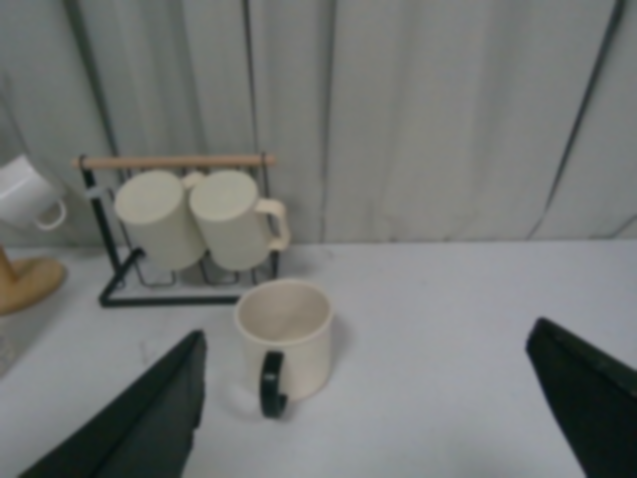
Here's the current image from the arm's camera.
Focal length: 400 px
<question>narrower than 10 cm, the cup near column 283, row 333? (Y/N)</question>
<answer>Y.</answer>
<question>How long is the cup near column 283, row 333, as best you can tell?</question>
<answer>12.0 cm.</answer>
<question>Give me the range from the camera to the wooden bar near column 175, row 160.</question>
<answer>48.0 cm.</answer>
